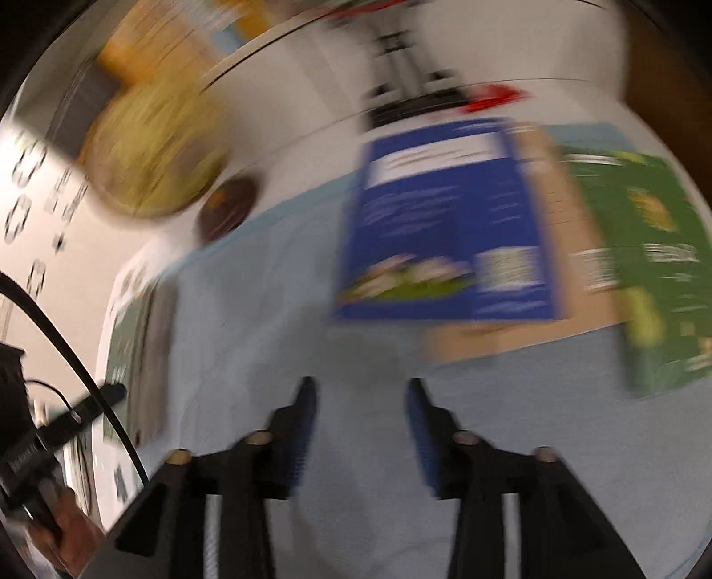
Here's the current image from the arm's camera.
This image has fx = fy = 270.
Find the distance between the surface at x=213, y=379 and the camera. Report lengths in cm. 25.6 cm
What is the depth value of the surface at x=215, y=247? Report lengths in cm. 34.3 cm
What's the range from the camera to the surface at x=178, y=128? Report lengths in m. 0.193 m
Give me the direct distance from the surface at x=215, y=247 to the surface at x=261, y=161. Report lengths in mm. 191 mm
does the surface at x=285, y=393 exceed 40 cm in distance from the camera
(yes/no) no
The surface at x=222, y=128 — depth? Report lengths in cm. 25.1 cm
